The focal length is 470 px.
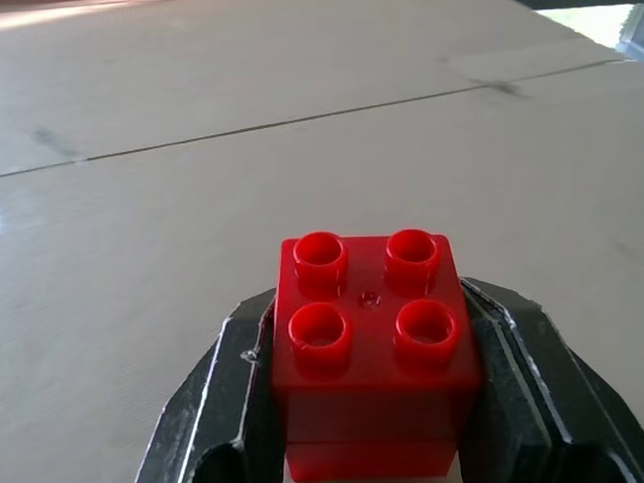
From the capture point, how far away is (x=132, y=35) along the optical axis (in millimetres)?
257

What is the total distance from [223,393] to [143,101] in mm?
173

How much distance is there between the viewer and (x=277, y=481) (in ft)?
0.231

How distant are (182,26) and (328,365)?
0.842 feet

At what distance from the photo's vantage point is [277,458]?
70mm

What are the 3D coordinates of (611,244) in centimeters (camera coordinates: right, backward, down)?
(8.3, -13.4, 0.1)

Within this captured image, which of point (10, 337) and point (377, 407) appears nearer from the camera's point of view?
point (377, 407)

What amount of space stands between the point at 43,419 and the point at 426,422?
0.259ft

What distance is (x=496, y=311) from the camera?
73mm

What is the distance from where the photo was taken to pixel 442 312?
2.73 inches

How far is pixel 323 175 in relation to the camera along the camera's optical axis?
0.161 m

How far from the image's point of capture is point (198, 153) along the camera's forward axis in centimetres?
17.2

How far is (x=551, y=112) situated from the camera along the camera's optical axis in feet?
0.636

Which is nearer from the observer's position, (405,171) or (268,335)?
(268,335)

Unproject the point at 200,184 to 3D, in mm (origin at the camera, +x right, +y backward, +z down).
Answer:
(-41, -159, -19)

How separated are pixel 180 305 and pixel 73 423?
35mm

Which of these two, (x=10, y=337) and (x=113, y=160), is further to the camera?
(x=113, y=160)

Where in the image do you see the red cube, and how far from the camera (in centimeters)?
(377, 343), 7.0 centimeters
